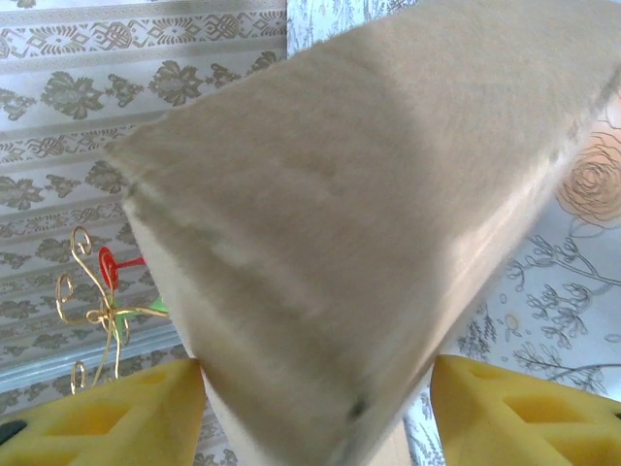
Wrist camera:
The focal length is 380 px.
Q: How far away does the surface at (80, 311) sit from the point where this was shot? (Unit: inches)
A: 32.1 inches
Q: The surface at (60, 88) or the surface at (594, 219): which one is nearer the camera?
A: The surface at (594, 219)
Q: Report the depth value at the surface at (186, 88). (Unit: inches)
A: 21.3 inches
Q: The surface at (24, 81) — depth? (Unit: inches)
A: 18.5 inches
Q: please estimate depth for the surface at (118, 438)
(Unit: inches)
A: 2.3 inches
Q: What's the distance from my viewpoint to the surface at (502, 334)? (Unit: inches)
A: 8.8 inches
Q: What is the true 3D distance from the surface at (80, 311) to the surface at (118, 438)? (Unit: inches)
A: 35.7 inches
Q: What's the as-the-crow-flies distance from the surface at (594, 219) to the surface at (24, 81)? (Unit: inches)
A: 23.7 inches
